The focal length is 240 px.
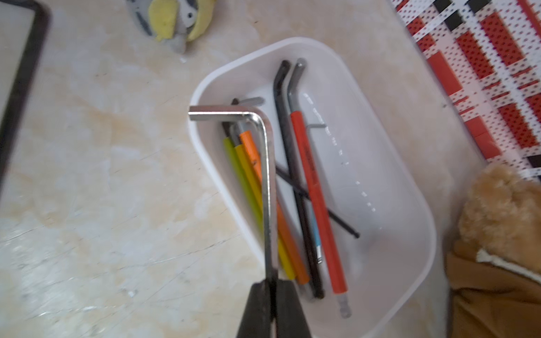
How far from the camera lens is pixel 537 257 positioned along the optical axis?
0.226m

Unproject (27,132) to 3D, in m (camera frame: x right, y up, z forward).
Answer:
(-0.222, 0.031, 0.213)

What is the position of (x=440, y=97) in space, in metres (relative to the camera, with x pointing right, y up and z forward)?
(0.274, 0.107, 0.380)

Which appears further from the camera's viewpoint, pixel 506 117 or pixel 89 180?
pixel 506 117

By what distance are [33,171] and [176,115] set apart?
0.132 meters

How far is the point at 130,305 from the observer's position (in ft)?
0.693

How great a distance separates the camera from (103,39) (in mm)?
245

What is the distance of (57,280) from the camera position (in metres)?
0.201

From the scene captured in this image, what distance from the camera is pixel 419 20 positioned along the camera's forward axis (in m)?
0.375

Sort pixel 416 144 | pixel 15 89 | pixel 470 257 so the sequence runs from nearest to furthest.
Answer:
pixel 15 89, pixel 470 257, pixel 416 144

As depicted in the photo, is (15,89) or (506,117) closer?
(15,89)

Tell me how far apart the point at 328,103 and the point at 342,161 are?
2.71 inches

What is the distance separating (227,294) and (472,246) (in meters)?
0.273

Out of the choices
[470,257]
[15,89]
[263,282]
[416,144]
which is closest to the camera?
[263,282]

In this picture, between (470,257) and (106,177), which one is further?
(470,257)

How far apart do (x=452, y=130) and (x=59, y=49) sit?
0.514 m

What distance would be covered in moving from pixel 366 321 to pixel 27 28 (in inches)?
16.22

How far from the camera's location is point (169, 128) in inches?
9.73

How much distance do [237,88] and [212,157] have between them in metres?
0.094

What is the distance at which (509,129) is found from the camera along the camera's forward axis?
1.128 feet

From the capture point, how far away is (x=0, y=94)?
0.213 m

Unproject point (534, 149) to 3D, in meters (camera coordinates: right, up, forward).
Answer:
(0.370, 0.025, 0.332)

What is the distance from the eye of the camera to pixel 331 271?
0.784 ft
